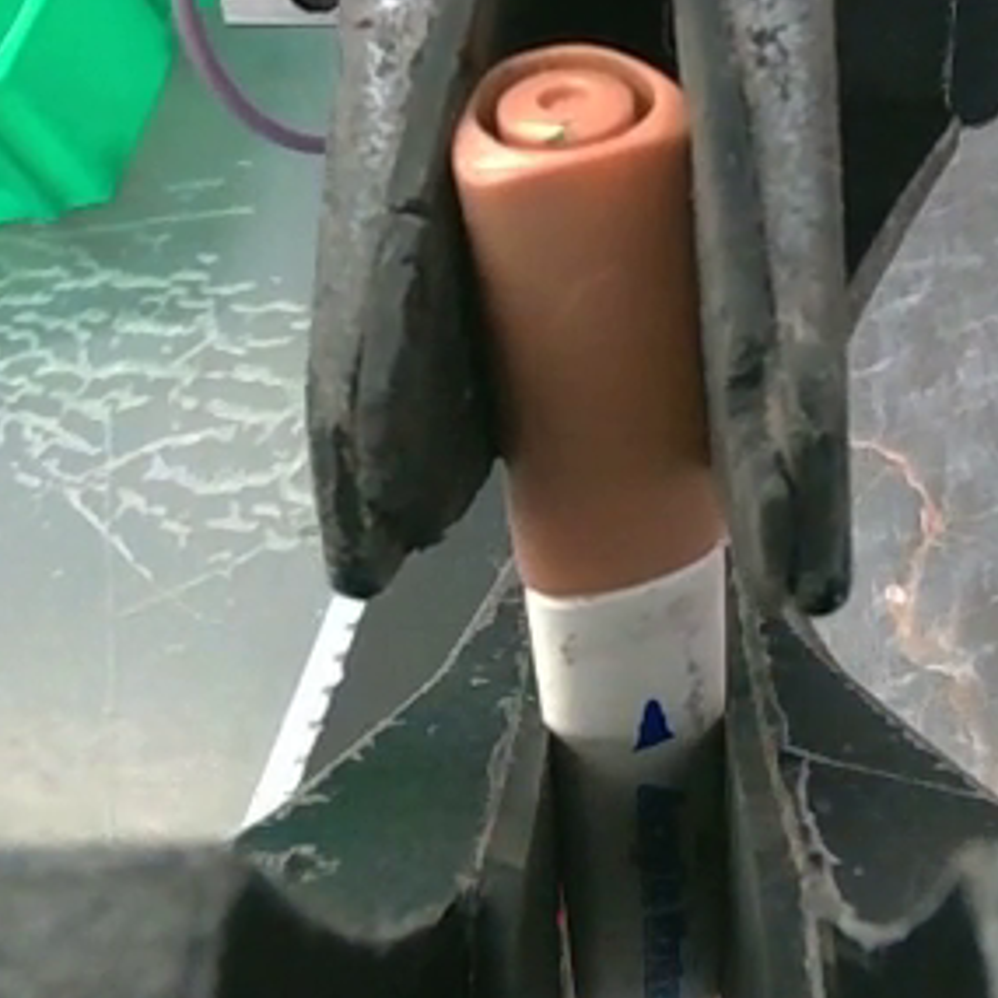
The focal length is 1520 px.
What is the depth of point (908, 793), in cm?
8.7
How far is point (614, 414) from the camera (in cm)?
8.3
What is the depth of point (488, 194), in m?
0.08
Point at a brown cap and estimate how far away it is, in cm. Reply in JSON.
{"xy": [569, 152], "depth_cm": 7.9}
